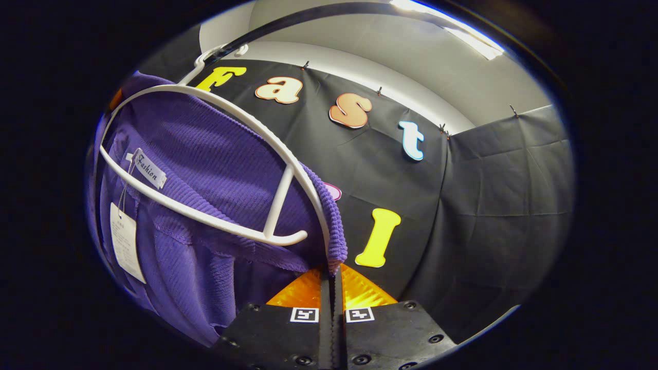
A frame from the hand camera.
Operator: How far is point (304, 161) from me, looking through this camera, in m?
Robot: Its depth is about 0.632 m.
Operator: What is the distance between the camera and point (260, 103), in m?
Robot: About 0.611 m.
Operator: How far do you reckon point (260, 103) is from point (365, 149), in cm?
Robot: About 55.0 cm, straight-line.
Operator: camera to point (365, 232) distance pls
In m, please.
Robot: Roughly 0.662 m.
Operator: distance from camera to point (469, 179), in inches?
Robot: Depth: 27.5 in.
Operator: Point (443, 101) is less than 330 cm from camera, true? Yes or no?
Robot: Yes.
